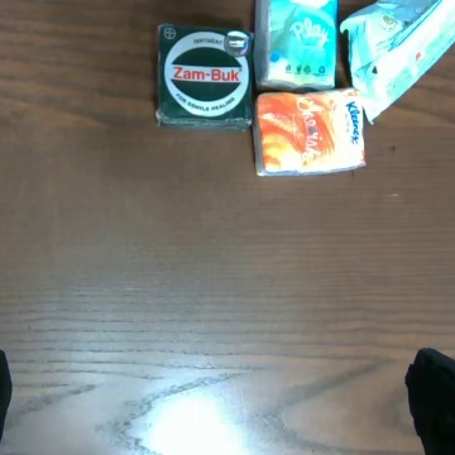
To touch the teal pouch at (403,30), the robot must shift its gripper 12.9 centimetres to the right, 7.1 centimetres up and 22.6 centimetres forward.
Measured from the fingertips, the green Zam-Buk tin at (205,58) is 22.7 centimetres away.
To line the gripper up with the teal tissue pack at (297,23), it should move 6.0 centimetres to the right and 7.5 centimetres up.
Along the gripper's pointing direction, the teal tissue pack at (297,23) lies ahead of the fingertips by 22.9 centimetres.
